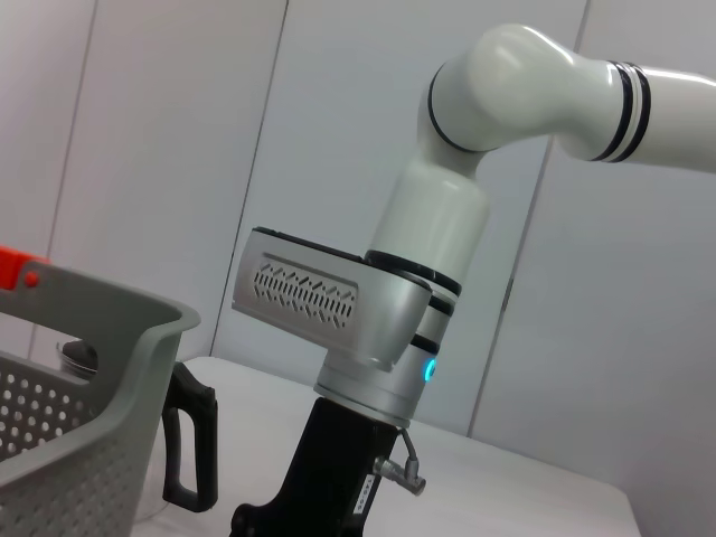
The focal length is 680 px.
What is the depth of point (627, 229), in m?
0.86
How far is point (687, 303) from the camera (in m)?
0.84
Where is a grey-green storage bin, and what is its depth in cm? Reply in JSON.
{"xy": [75, 436], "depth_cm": 27.1}
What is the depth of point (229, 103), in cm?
88.1
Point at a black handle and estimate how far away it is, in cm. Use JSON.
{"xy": [187, 396], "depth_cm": 49.8}
